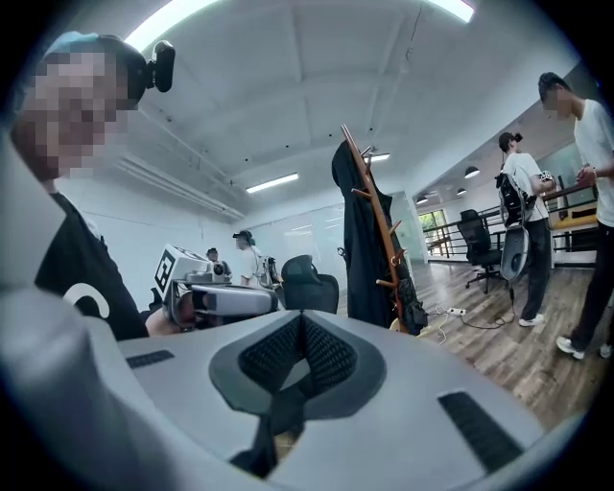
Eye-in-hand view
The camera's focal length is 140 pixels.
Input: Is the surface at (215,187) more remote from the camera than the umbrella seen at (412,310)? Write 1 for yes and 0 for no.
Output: 1
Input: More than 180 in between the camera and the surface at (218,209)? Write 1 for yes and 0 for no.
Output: 0
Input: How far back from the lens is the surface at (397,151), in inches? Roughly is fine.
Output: Roughly 140 in
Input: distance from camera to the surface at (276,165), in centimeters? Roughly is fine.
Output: Roughly 352 cm
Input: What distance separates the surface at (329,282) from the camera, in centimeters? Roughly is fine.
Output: Roughly 74 cm
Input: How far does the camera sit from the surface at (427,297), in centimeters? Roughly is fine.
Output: Roughly 192 cm
